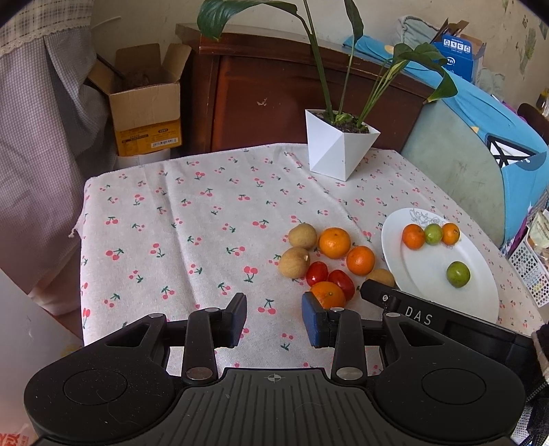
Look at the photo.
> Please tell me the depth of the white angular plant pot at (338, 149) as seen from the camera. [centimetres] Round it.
The depth is 33 centimetres.
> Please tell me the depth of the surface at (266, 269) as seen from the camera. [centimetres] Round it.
Roughly 24 centimetres from the viewpoint.
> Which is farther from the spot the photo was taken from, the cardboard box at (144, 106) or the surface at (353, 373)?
The cardboard box at (144, 106) sits farther back.
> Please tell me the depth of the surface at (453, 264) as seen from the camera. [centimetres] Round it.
That's 26 centimetres.
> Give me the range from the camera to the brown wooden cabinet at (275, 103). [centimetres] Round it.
I'd say 33 centimetres.
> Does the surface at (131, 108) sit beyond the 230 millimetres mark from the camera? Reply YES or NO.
YES
